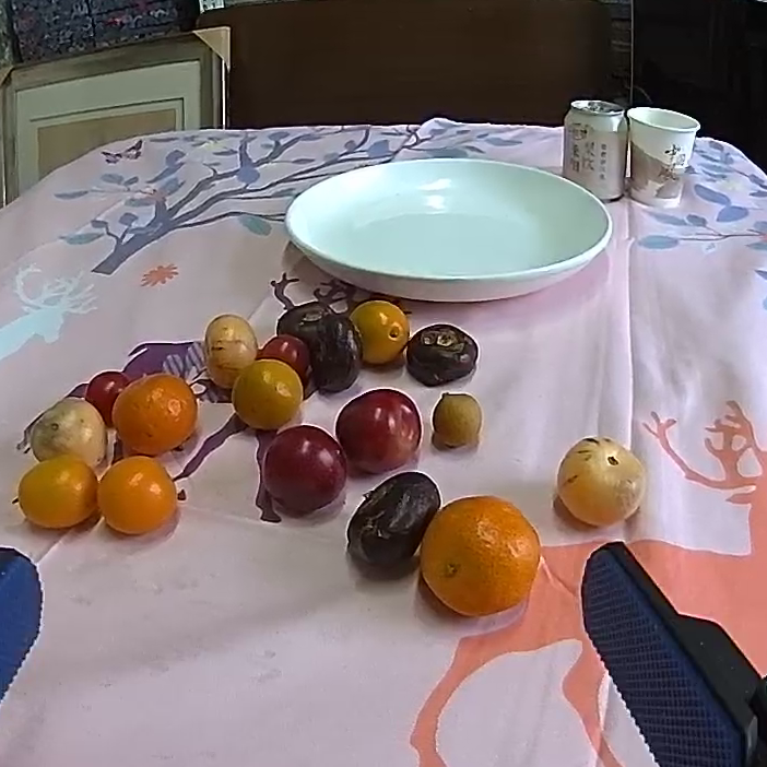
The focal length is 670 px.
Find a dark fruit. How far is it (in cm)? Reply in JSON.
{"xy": [380, 424], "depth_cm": 31.2}
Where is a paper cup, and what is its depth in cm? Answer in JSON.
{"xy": [660, 138], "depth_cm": 53.5}
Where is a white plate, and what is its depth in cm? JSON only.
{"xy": [448, 231], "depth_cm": 54.7}
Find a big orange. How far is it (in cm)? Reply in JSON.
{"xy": [478, 546], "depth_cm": 23.5}
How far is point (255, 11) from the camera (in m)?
1.332
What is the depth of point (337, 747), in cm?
20.6
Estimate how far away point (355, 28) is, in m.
1.298
